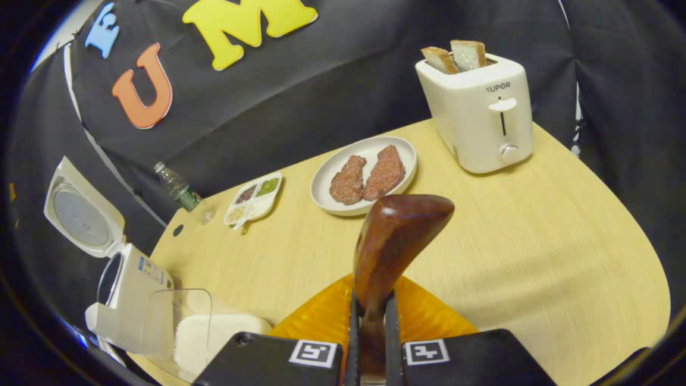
Quick one: the small divided dish at (x=254, y=198) nearer the lens than the wooden table at (x=560, y=259)? Return a boolean.
Answer:
false
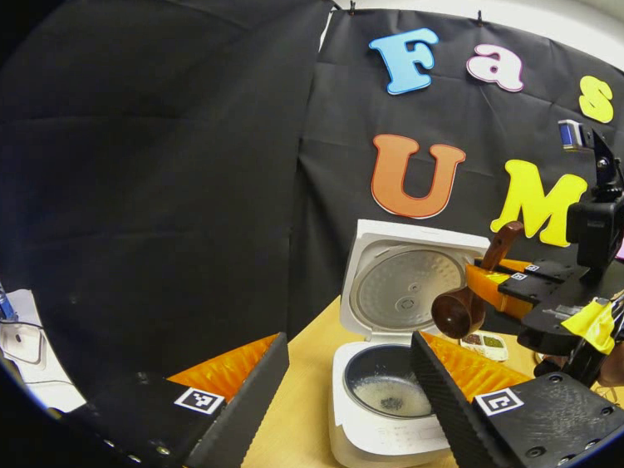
Quick one: the rice cooker at (x=385, y=385) nearer the lens than the spot at (x=522, y=238)? Return a boolean.
Answer:
true
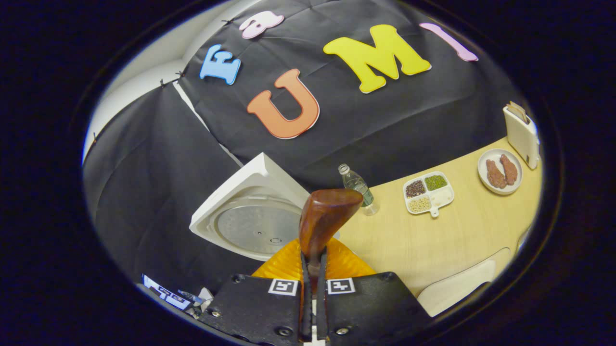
Quick one: the wooden spoon at (x=323, y=220) nearer the lens than the spot at (x=243, y=83)? Return a boolean.
Answer:
true
